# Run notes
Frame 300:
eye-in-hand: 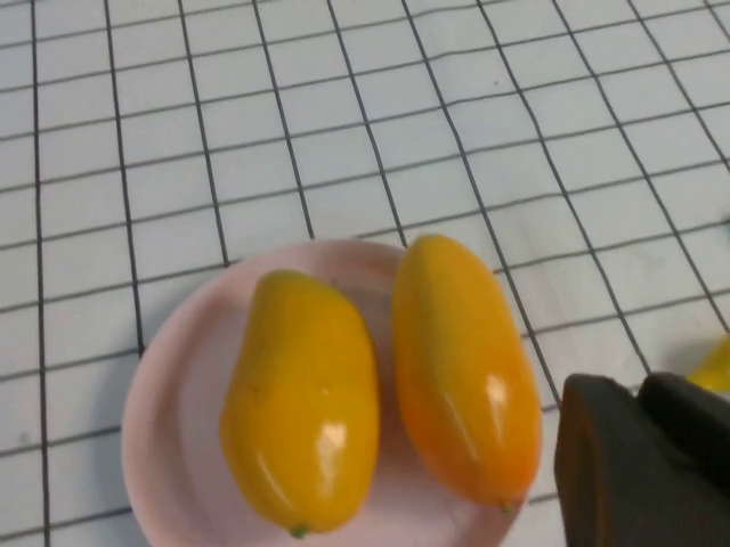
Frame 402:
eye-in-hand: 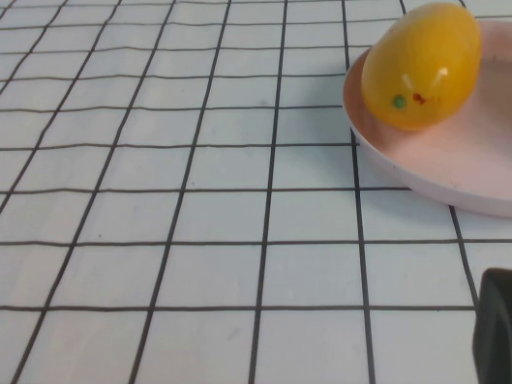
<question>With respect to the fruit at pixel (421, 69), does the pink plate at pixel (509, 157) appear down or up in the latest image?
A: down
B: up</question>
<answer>A</answer>
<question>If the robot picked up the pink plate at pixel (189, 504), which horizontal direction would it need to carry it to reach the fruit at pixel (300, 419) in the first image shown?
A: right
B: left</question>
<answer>A</answer>
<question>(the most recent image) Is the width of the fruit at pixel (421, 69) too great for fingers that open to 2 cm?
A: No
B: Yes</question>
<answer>B</answer>
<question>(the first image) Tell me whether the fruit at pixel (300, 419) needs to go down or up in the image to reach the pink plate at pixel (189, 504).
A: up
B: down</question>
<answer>B</answer>
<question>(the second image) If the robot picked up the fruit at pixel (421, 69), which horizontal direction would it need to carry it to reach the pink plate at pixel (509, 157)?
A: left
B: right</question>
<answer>B</answer>
